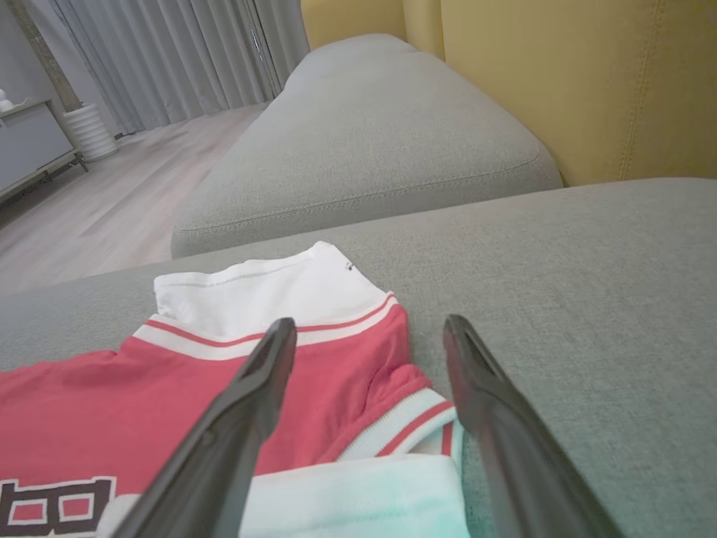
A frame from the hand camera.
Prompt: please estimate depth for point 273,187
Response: 51.3 cm from the camera.

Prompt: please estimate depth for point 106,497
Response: 14.3 cm from the camera.

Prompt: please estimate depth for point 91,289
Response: 33.1 cm from the camera.

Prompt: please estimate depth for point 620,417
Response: 13.5 cm from the camera.

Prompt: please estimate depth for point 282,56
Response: 318.9 cm from the camera.

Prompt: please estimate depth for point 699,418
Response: 12.9 cm from the camera.

